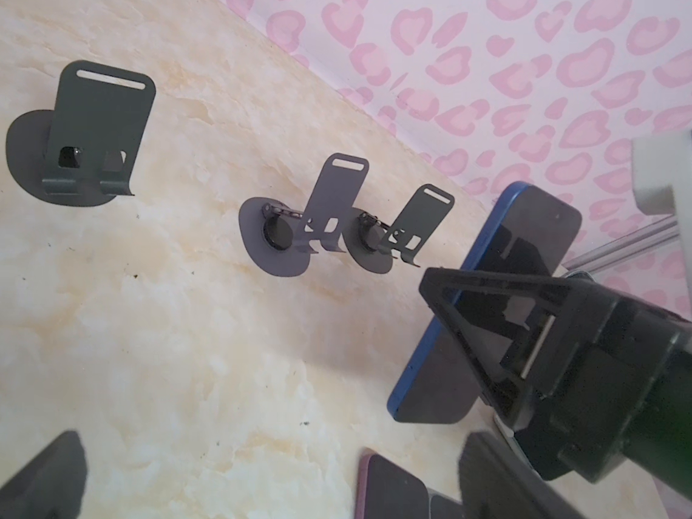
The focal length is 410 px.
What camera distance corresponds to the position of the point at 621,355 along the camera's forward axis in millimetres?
179

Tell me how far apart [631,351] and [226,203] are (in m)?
0.302

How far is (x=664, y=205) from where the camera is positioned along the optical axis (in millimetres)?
205

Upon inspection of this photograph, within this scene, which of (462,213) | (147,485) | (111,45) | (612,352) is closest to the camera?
(612,352)

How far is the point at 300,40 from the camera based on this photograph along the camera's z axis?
59.7 cm

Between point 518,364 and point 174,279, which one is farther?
point 174,279

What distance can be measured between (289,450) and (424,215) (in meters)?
0.255

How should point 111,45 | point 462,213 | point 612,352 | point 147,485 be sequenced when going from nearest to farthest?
1. point 612,352
2. point 147,485
3. point 111,45
4. point 462,213

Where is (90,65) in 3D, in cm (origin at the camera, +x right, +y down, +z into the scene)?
(-14.7, -10.5, 20.5)

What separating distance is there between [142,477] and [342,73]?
1.914 ft

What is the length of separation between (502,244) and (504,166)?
61.6 centimetres

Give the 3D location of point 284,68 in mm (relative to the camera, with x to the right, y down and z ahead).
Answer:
(-88, -254, 552)

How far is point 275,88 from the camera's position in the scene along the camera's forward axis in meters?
0.514

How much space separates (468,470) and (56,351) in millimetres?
235

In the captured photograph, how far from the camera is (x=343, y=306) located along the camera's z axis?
424 mm

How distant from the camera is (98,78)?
212mm

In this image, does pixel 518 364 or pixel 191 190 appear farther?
pixel 191 190

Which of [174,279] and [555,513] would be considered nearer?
[555,513]

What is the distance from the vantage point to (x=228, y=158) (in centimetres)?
39.7

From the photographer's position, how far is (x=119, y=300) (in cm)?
26.3

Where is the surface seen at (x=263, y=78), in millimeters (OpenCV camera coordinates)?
(-109, -220, 503)

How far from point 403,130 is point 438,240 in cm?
21.1

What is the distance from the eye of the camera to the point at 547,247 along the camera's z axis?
0.263 metres
